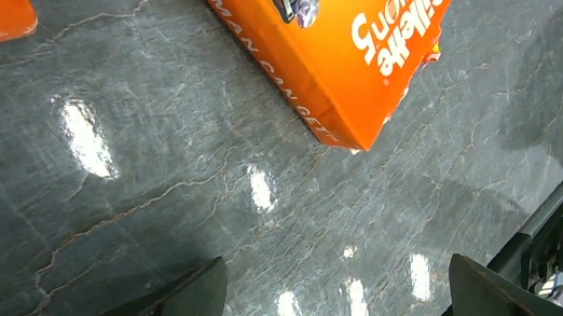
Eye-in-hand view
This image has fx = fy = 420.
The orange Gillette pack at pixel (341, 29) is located 3.3 in from the end effector's fingertips.
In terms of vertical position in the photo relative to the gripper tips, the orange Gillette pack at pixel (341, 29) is further up.
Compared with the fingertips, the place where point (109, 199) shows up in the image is higher.
